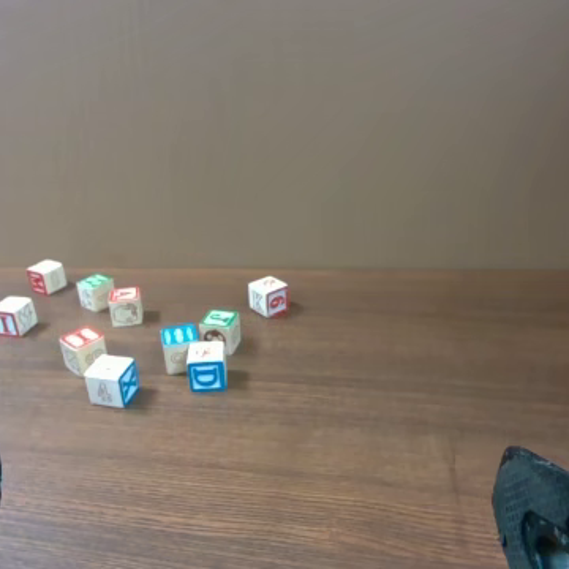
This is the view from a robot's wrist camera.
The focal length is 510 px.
### With respect to the gripper, is the red-faced cube near (269, 290) located on the left or on the right?
right

### How far from the tips of my gripper is the blue-faced cube near (111, 376)? Give it in mm. A rough figure will do. Leave out the unit.
321

### How far must the jaws travel forward to reach the level of the red-faced cube near (269, 290)? Give it in mm. A rough figure will do. Leave out the unit.
391

